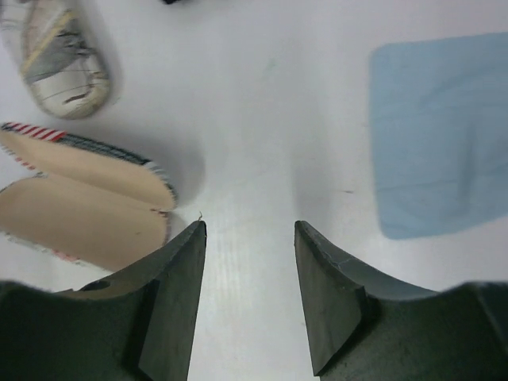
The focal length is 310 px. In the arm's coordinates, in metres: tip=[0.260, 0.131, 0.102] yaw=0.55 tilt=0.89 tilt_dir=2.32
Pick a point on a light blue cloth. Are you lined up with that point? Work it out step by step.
Light blue cloth: at (440, 91)
Spot straight below the gripper: (278, 210)
Error right in the picture ≈ 0.113 m
Error up in the picture ≈ 0.085 m
Picture right, in the arm's axes = (cos(yaw), sin(yaw)) = (cos(0.55), sin(0.55)) = (0.853, 0.523)
Picture up, in the arm's axes = (-sin(yaw), cos(yaw)) = (-0.523, 0.853)
Move = error right × picture right + error up × picture up = 0.113 × (0.853, 0.523) + 0.085 × (-0.523, 0.853) = (0.052, 0.132) m
New position = tip + move = (0.260, 0.131) + (0.052, 0.132) = (0.312, 0.263) m
Length of the move = √(0.052² + 0.132²) = 0.142 m
Lined up (within 0.02 m)? 0.142 ≥ 0.02, so no
